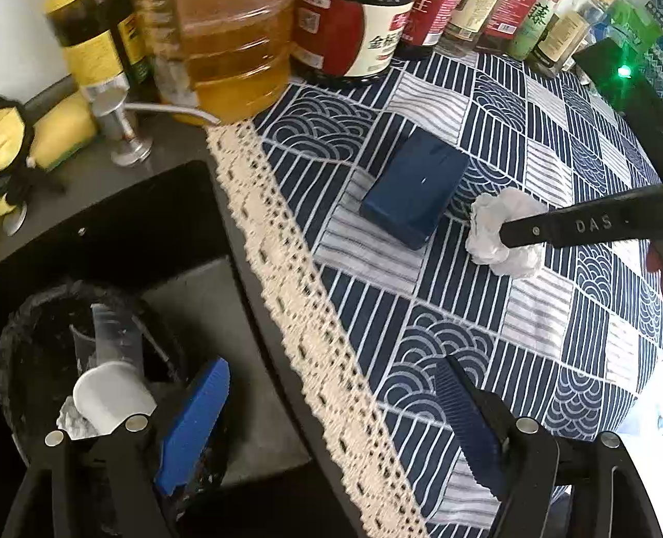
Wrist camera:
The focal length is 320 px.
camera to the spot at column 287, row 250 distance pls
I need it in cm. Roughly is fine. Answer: 20 centimeters.
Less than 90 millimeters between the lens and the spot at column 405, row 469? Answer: no
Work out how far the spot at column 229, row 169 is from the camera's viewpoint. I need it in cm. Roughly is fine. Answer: Roughly 21 centimeters from the viewpoint.
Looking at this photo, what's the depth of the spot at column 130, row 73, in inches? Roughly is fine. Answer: Roughly 7 inches from the viewpoint.
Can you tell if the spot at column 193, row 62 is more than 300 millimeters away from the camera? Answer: no
